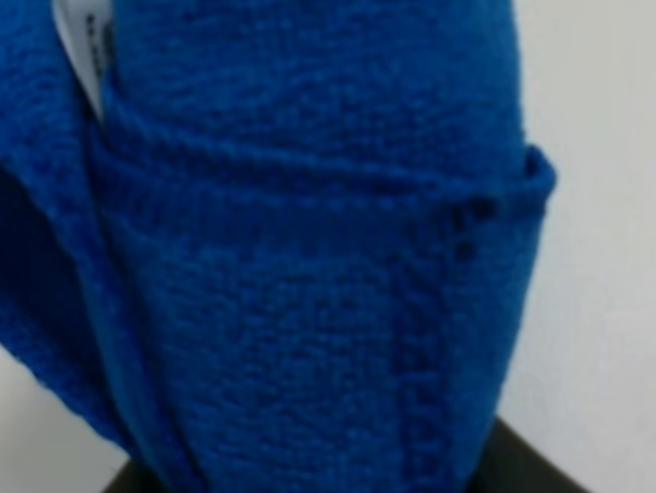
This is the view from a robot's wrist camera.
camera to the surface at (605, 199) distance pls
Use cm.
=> 18.5 centimetres
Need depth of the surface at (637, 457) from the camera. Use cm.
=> 16.1 centimetres
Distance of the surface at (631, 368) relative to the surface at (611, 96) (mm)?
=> 72 millimetres
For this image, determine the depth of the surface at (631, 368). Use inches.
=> 6.7 inches
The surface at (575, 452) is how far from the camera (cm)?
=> 16.4 centimetres
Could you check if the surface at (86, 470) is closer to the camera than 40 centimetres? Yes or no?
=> yes
